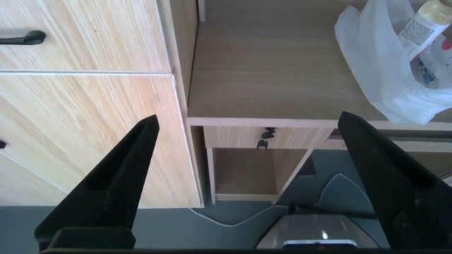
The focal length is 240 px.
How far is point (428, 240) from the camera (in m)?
0.07
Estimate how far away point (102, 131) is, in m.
0.51
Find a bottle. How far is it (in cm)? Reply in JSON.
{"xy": [431, 21], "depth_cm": 47.3}
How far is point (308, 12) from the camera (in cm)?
71.3
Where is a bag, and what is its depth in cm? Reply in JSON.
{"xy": [410, 95], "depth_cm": 41.9}
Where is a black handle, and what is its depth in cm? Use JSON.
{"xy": [35, 37], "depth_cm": 30.6}
